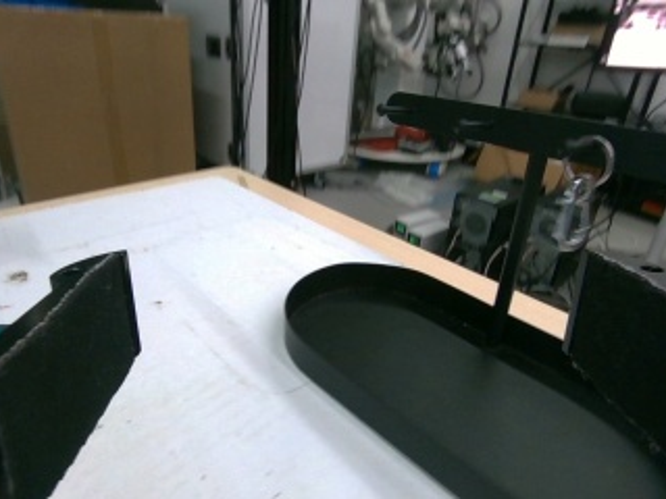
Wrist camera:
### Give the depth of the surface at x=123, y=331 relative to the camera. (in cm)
about 8.2 cm

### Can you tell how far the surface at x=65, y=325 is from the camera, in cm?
about 6.4 cm

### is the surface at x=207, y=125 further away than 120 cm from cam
yes

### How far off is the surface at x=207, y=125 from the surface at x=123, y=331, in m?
about 2.800 m

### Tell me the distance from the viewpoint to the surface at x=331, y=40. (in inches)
about 98.6 in

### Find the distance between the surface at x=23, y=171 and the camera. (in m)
about 1.797 m

